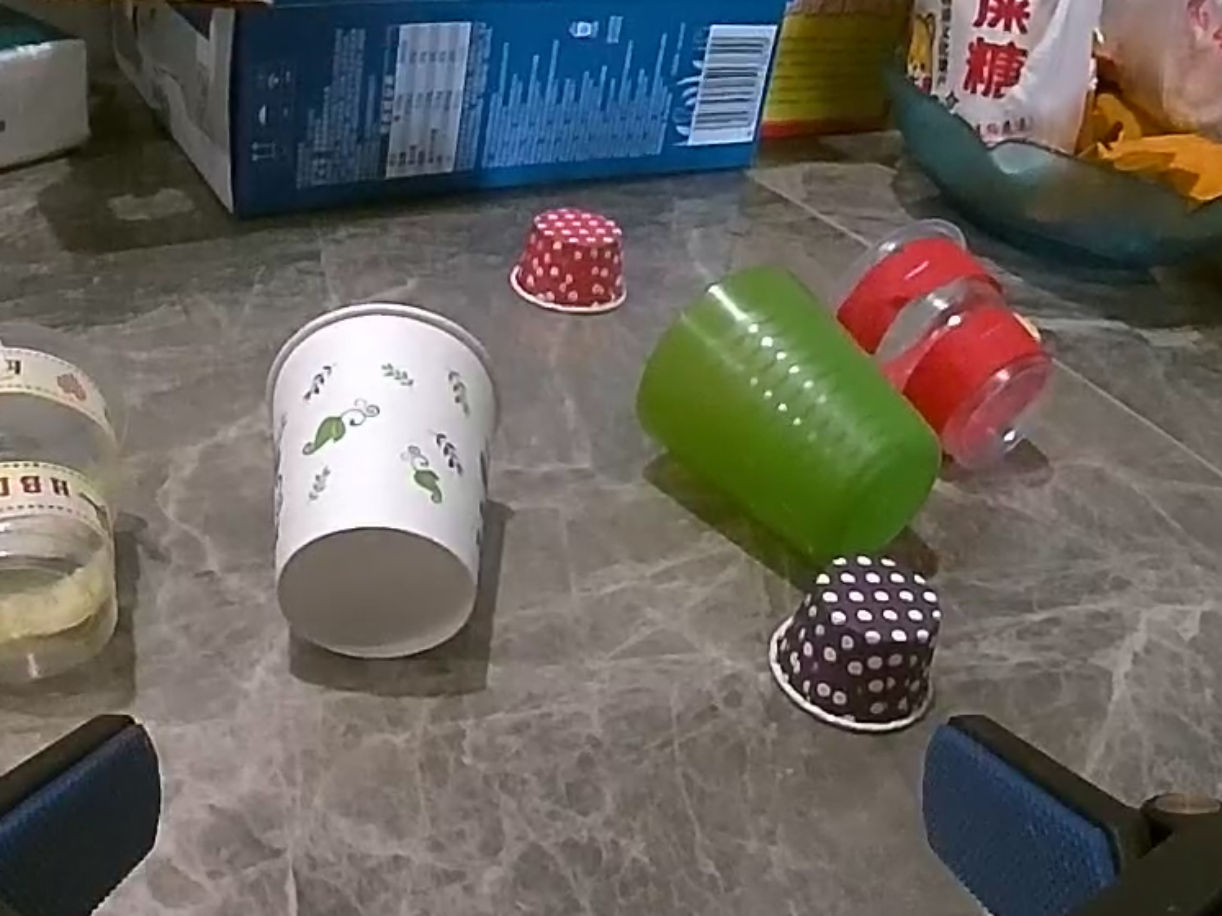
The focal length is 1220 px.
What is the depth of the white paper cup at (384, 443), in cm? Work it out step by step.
Physical span ≈ 9.7 cm
Opposite edges: (379, 304), (393, 657)
Apparent span = √((393 - 379)² + (657 - 304)²) = 353 px
Depth = focal length × physical span / apparent span = 1220 × 9.7 / 353 = 33.5 cm
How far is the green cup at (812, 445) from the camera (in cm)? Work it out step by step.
Physical span ≈ 9.6 cm
Opposite edges: (680, 314), (900, 533)
Apparent span = √((900 - 680)² + (533 - 314)²) = 310 px
Depth = focal length × physical span / apparent span = 1220 × 9.6 / 310 = 37.8 cm
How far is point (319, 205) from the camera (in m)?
0.55
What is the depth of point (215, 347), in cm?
44.1
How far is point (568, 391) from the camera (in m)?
0.45
